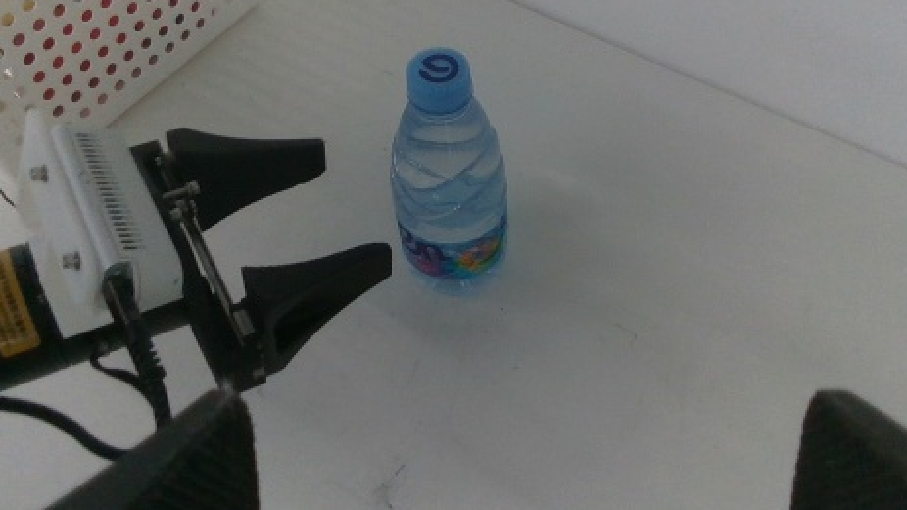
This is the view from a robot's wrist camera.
the blue label seen at (441, 259) lateral side: left
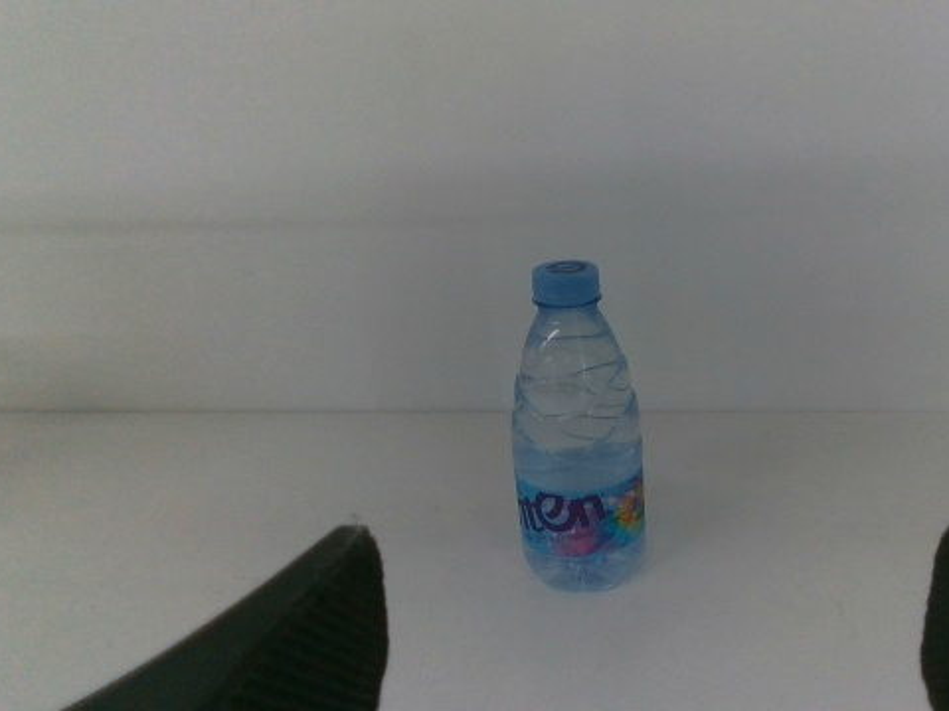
the bottle lateral side: left
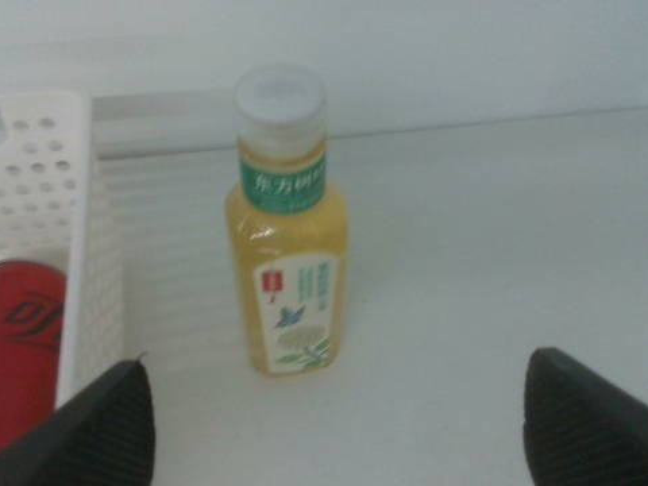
the bottle seen at (286, 220) lateral side: left
